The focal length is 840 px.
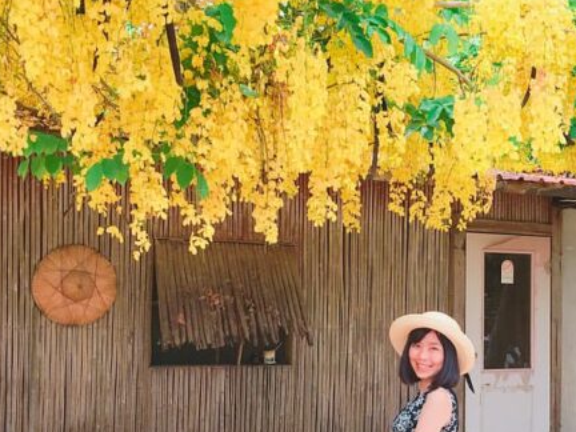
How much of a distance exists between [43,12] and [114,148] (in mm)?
614

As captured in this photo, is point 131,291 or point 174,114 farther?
point 131,291

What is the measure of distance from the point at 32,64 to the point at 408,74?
1.64 meters

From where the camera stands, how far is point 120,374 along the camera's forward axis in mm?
5608

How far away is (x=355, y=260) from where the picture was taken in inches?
247

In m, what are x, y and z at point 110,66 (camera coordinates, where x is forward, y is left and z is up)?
(2.96, 0.60, 0.51)

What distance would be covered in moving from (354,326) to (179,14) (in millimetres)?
3546

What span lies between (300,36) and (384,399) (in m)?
3.57

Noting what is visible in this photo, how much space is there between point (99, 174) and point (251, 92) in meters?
0.67

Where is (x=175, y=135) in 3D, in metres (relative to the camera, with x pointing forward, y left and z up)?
(3.21, 0.42, 0.30)

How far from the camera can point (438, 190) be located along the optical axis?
5.06 m

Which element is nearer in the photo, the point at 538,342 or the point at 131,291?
the point at 131,291

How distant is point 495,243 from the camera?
679 cm

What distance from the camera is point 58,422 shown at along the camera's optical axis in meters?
5.43

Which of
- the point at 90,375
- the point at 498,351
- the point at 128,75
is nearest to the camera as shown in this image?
the point at 128,75

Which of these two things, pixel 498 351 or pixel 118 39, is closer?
pixel 118 39

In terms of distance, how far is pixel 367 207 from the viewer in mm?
6341

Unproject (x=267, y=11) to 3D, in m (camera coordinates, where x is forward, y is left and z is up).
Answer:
(2.74, 0.06, 0.65)

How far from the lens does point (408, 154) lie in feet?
16.0

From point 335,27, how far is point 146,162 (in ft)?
3.28

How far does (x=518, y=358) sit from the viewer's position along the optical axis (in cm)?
680

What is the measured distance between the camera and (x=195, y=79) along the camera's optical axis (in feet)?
11.0

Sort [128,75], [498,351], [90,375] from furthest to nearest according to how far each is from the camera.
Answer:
[498,351], [90,375], [128,75]
